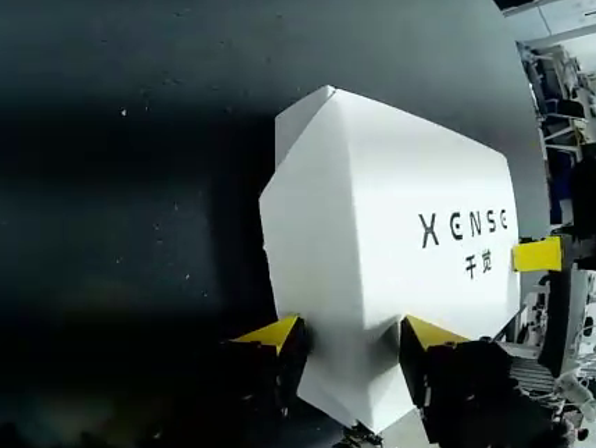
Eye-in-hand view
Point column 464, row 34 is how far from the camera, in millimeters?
about 282 millimeters

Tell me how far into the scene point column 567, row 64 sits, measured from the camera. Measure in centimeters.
about 241.3 centimeters

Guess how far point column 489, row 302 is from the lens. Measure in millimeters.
about 152 millimeters

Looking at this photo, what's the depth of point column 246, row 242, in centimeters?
about 12.6 centimeters

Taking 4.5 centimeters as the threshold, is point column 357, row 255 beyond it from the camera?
yes

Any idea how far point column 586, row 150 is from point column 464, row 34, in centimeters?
about 428.3 centimeters

